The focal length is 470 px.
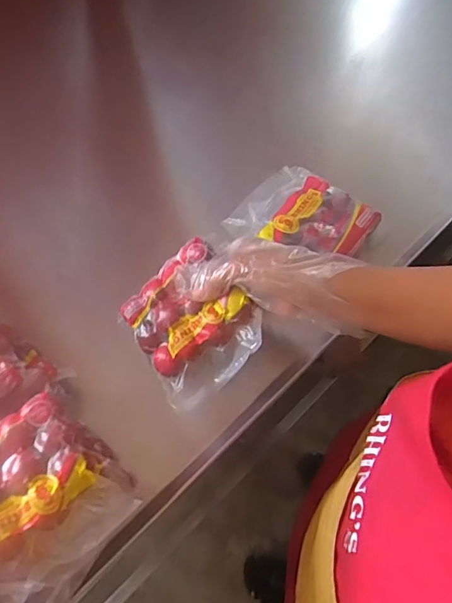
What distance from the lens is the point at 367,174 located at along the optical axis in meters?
1.591

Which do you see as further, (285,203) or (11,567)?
(285,203)

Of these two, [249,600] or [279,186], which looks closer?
[279,186]

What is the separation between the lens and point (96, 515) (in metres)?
0.365

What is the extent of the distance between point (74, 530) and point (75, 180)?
423 mm

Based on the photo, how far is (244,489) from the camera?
3.883 feet

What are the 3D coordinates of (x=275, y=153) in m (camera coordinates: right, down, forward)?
(0.182, -0.541, 1.713)

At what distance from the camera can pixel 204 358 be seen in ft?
1.538

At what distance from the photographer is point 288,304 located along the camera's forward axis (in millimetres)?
423

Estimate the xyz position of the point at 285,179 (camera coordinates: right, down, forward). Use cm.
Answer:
(7.5, -15.4, 59.3)

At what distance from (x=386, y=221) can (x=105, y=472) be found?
1.527m

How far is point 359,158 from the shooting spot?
155.7 centimetres

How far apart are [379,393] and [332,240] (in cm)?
86.3

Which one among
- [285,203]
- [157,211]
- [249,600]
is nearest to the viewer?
[285,203]

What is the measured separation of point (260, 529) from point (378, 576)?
0.989m

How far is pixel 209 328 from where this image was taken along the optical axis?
0.443 m

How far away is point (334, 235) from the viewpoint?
1.761 feet

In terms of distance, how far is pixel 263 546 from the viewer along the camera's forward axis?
1151mm

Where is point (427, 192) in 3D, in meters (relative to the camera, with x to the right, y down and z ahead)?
(0.713, -0.387, 1.666)

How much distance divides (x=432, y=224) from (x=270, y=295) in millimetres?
1516

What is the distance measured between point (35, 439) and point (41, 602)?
12.4cm

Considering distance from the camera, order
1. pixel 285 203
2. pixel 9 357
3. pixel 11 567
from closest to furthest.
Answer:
pixel 11 567, pixel 9 357, pixel 285 203

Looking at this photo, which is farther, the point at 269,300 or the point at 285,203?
the point at 285,203
